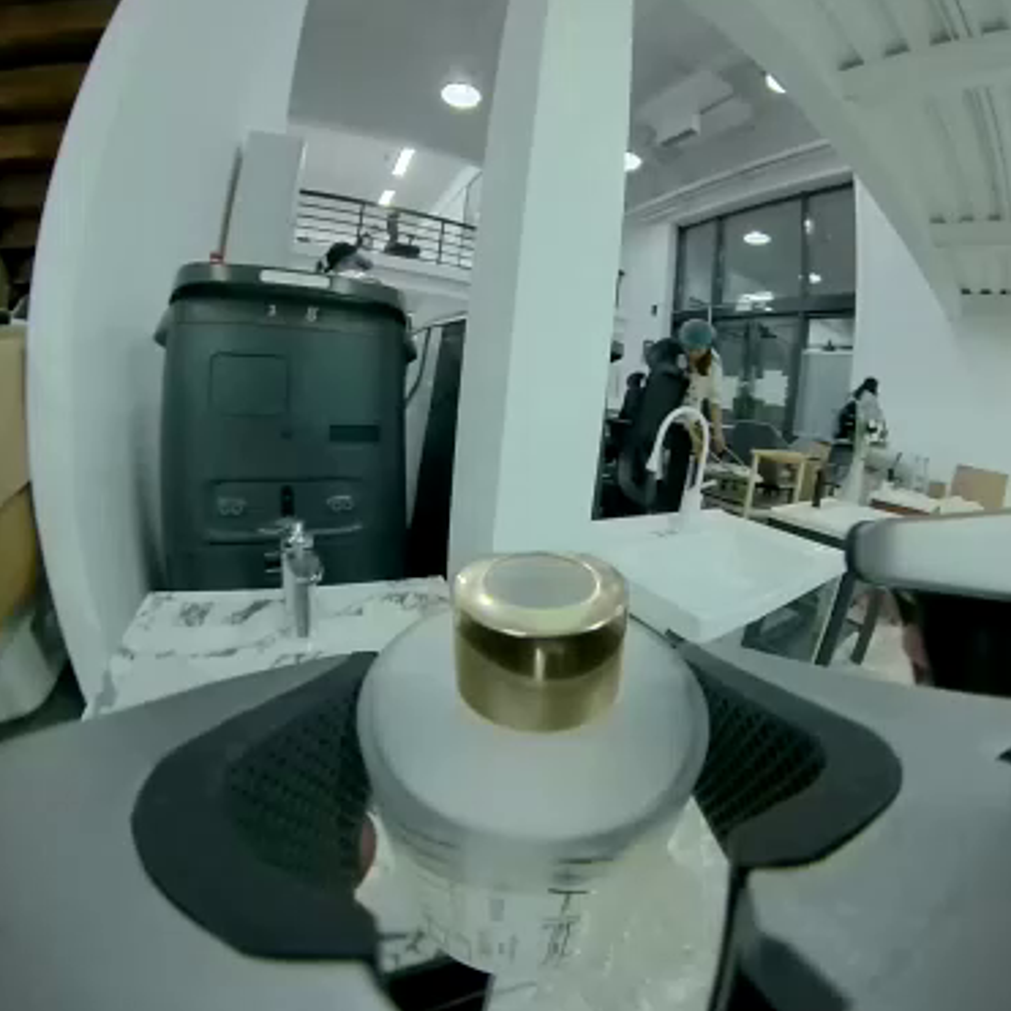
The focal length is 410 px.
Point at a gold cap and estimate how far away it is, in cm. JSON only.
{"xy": [538, 647], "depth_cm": 6.0}
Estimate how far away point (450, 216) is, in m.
5.683
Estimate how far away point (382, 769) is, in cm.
6.2
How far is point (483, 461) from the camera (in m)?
0.752
